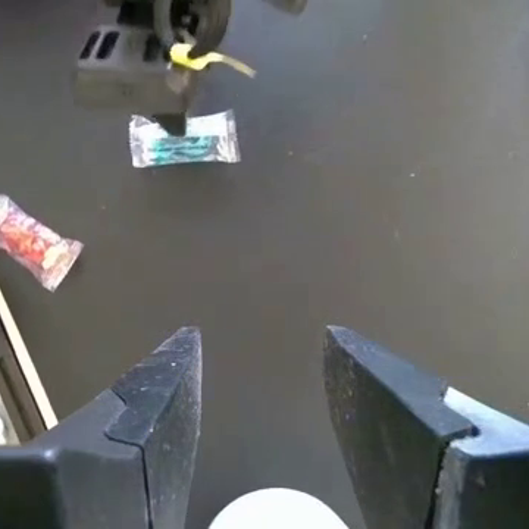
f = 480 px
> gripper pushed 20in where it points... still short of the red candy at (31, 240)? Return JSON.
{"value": false}
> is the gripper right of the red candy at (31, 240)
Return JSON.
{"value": true}
